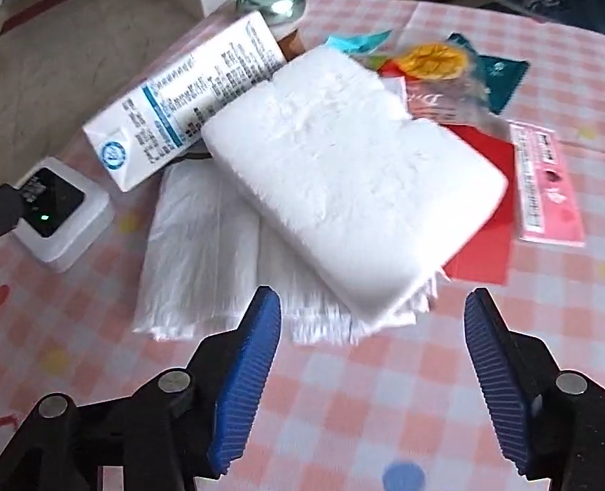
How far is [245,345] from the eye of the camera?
0.095m

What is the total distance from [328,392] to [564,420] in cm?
10.7

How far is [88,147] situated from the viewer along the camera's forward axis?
286 mm

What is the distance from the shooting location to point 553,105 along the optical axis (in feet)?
0.809

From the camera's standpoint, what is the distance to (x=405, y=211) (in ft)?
0.441

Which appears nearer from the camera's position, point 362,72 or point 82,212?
point 362,72

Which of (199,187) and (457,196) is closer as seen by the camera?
(457,196)

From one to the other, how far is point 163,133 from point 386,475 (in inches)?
6.87

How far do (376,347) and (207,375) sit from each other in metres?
0.099

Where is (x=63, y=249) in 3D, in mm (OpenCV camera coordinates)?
(-129, 6, 207)

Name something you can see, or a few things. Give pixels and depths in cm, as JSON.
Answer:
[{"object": "pink strip packet", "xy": [545, 182], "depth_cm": 20.5}, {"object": "white milk carton", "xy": [185, 108], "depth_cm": 19.1}, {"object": "pink checked table", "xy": [367, 416], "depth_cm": 15.4}, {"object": "red card", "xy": [489, 247], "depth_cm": 16.1}, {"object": "white foam block", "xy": [353, 178], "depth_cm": 14.3}, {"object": "green oval case", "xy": [272, 3], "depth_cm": 35.0}]

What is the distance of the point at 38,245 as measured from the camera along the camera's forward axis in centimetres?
21.0

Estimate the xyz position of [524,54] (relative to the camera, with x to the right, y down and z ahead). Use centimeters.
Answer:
(17.6, -15.3, 28.9)

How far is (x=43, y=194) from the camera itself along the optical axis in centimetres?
23.4

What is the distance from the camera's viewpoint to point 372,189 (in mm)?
140

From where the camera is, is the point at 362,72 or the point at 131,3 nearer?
the point at 362,72

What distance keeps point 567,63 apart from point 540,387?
31.3cm

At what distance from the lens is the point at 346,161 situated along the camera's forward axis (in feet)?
0.477
